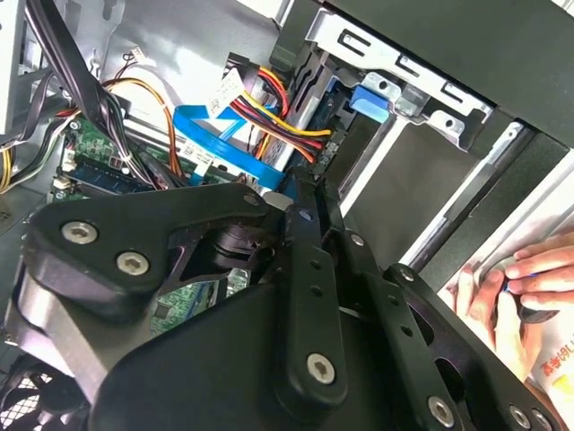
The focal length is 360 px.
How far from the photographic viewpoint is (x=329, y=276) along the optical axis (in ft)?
0.29

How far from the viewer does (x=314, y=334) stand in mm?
69

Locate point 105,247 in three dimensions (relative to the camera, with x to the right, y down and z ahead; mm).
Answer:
(-35, 7, 69)

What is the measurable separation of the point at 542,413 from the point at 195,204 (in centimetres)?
9.7

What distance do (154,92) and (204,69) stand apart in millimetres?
44

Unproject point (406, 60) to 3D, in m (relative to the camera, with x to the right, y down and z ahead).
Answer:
(0.046, -0.057, 0.133)

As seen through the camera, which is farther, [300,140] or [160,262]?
[300,140]

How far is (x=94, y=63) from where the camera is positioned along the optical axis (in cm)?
22.7

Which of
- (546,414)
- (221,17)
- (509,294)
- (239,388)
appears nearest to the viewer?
(239,388)

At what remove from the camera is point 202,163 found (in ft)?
0.88

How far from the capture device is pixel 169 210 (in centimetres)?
8.8

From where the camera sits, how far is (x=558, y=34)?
0.414ft

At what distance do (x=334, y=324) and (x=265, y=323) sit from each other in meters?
0.01

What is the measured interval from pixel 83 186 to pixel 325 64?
0.24 metres

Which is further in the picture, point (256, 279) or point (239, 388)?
point (256, 279)

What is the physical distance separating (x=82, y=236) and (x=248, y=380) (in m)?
0.04

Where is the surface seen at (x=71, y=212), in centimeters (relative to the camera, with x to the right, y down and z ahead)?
(-4.4, 0.0, 7.2)

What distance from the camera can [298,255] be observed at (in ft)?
0.30

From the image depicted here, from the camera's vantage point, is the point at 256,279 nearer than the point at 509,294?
Yes

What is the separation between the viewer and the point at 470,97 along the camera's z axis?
0.14m

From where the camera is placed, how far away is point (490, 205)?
0.526 feet

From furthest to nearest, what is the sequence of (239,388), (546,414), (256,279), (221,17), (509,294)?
(509,294)
(221,17)
(256,279)
(546,414)
(239,388)

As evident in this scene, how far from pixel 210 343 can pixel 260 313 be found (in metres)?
0.01
